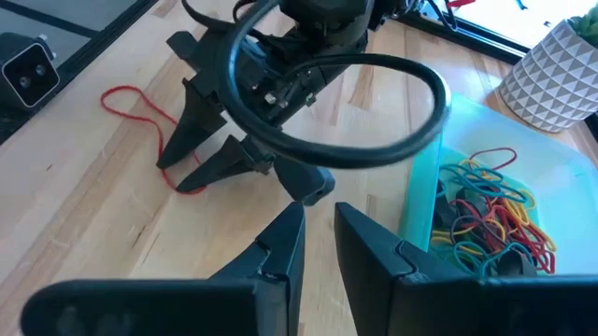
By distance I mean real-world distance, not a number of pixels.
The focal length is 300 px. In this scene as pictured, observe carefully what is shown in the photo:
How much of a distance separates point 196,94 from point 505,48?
61.5 cm

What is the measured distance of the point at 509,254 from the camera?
0.265 metres

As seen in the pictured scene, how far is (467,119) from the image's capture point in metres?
0.358

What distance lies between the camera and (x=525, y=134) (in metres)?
0.351

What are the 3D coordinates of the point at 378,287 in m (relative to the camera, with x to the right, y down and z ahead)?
(0.019, 0.028, 0.069)

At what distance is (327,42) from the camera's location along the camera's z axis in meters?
0.218

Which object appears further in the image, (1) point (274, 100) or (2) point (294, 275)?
(1) point (274, 100)

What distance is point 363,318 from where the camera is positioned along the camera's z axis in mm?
80

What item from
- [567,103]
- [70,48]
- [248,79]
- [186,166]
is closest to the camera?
[248,79]

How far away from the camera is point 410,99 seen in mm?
434

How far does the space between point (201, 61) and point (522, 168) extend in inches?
15.50

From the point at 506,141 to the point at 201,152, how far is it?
0.352m

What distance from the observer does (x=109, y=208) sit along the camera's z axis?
0.238m

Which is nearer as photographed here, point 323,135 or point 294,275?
point 294,275

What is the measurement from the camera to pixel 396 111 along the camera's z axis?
1.338 ft

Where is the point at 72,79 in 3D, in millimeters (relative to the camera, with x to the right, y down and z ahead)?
(-223, -86, 299)

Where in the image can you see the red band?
[189,192]

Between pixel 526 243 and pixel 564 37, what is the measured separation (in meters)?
0.313
